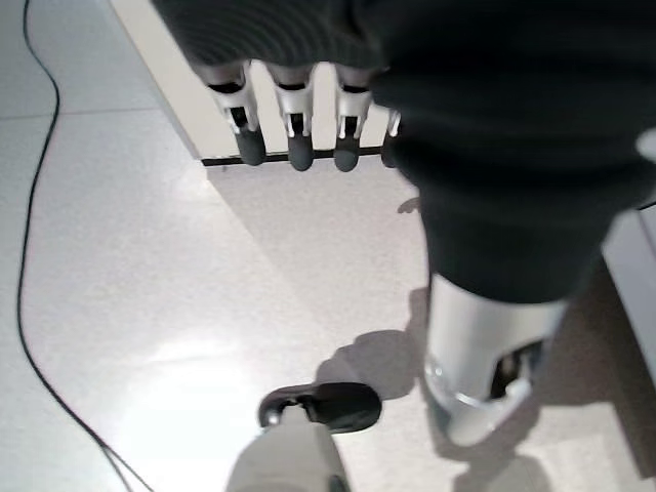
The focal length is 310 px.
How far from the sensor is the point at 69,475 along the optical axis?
0.460 m

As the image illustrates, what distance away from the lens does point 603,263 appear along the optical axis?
0.536 meters

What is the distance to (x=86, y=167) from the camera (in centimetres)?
59.8

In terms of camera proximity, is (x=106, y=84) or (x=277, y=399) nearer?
(x=277, y=399)

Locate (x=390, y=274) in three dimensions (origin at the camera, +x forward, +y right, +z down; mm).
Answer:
(554, 118, 5)

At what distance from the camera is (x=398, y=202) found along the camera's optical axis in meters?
0.590

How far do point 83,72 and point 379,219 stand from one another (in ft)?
2.223

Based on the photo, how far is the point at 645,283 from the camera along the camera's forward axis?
423 mm

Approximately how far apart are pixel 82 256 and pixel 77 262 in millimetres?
13

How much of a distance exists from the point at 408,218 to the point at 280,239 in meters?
0.239

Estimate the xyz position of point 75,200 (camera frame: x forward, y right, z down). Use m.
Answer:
(0.580, -0.452, -0.129)

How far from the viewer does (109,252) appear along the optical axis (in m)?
0.552

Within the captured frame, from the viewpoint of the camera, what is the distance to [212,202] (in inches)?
22.97

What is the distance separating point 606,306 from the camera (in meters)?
0.524

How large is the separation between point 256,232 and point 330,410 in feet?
1.064

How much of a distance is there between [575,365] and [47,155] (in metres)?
1.002

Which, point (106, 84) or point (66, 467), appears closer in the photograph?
point (66, 467)

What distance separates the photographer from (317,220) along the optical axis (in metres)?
0.580

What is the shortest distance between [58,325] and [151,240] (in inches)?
7.70

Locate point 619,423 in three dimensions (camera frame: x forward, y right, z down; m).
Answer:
(0.484, 0.452, 0.233)
